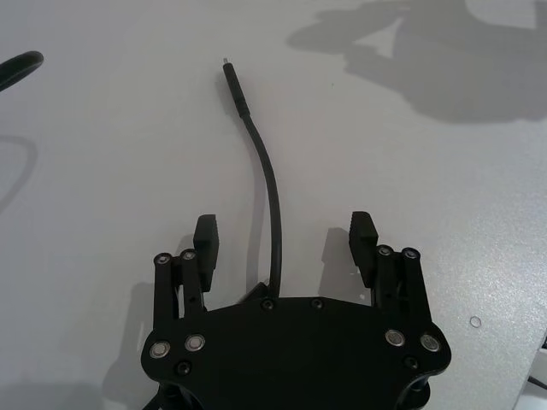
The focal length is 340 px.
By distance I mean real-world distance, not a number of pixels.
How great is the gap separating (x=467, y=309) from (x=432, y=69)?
14.5 centimetres

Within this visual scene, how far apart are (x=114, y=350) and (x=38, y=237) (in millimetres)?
76

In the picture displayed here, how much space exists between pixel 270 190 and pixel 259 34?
12.2cm

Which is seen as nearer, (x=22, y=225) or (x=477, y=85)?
(x=22, y=225)

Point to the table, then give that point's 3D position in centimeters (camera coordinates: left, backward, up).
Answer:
(427,170), at (-8.2, -18.1, 1.9)

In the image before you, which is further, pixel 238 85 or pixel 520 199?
pixel 238 85

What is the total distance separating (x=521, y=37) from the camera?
0.216 m

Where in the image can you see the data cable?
(271, 196)

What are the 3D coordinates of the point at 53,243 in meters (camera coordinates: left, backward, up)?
(0.116, -0.177, -0.020)

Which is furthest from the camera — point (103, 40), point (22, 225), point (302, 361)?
point (103, 40)

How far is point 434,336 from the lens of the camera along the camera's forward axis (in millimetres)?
100

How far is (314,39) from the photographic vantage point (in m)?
0.226

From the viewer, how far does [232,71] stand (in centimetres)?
20.9

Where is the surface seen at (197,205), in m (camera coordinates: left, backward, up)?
(0.041, -0.181, 0.000)

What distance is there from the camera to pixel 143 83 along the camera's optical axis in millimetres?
219

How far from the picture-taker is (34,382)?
150 mm

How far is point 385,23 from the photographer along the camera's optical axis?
0.750 feet

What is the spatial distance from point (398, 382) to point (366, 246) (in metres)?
0.068

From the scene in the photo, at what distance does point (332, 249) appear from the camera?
16.7cm
